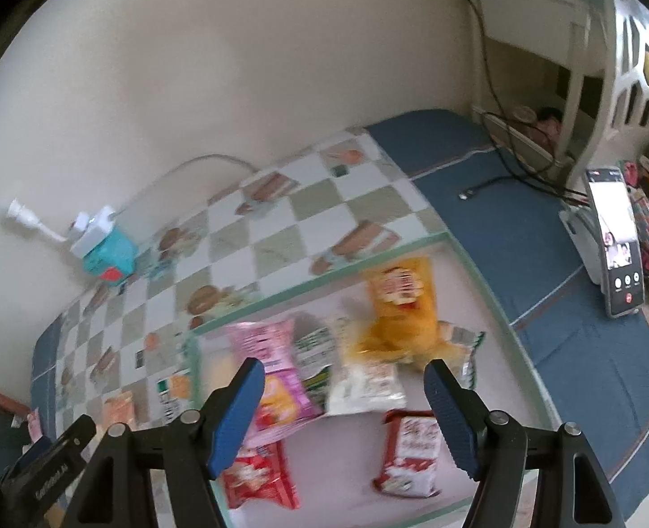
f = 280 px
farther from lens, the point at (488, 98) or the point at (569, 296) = point at (488, 98)
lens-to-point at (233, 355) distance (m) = 0.232
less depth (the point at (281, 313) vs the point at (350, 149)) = point at (281, 313)
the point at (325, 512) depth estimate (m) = 0.164
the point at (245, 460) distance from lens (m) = 0.173
